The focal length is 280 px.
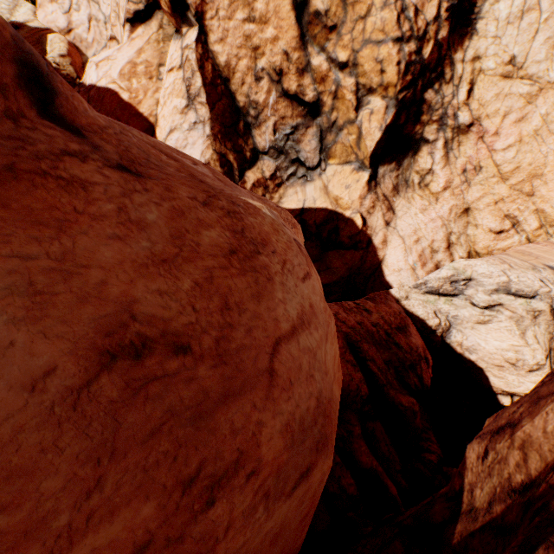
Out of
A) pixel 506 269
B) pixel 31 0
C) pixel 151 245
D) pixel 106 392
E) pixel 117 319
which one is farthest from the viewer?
pixel 31 0

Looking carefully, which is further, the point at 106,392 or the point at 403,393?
the point at 403,393

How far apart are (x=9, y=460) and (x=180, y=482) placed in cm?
82

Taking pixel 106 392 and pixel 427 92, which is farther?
pixel 427 92

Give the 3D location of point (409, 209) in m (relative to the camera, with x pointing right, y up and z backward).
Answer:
(7.81, 3.94, -16.28)

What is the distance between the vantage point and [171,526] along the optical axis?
158 cm

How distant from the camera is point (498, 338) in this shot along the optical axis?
41.1ft

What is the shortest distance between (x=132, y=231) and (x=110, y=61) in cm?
2358

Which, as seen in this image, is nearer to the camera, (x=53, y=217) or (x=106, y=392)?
(x=106, y=392)

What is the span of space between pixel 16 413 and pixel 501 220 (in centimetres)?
1971

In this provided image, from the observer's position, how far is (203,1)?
1432 centimetres

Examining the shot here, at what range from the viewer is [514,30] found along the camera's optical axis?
13.3 meters

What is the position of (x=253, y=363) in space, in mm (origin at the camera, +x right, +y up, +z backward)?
(-194, -700, -2252)

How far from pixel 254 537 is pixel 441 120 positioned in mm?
18444

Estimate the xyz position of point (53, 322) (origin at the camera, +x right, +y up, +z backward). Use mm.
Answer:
(-1161, -236, -1438)

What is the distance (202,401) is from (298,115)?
706 inches

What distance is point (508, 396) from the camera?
13.8 m

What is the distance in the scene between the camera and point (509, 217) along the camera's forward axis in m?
15.1

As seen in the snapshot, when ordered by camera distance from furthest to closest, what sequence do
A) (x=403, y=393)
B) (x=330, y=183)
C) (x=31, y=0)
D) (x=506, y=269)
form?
(x=31, y=0) > (x=330, y=183) > (x=506, y=269) > (x=403, y=393)

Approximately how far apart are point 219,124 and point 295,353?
1716 centimetres

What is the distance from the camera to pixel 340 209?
16.4 metres

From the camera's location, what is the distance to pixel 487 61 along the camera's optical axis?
1388 centimetres

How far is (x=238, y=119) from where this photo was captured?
17.1 meters
